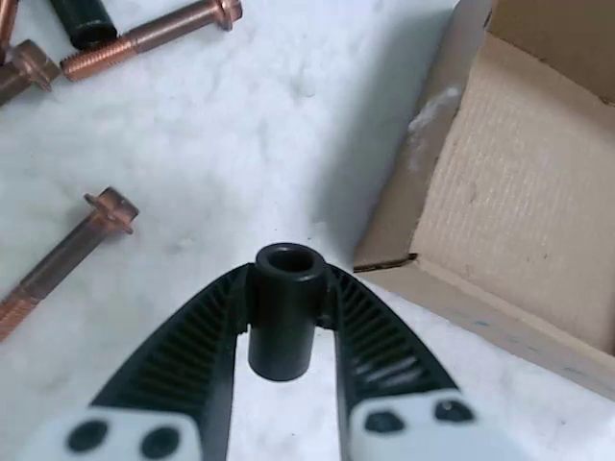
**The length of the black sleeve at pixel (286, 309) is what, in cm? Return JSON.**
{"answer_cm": 4}

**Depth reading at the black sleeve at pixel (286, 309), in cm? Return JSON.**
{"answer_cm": 12}

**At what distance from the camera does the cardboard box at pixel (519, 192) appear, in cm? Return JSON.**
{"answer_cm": 20}

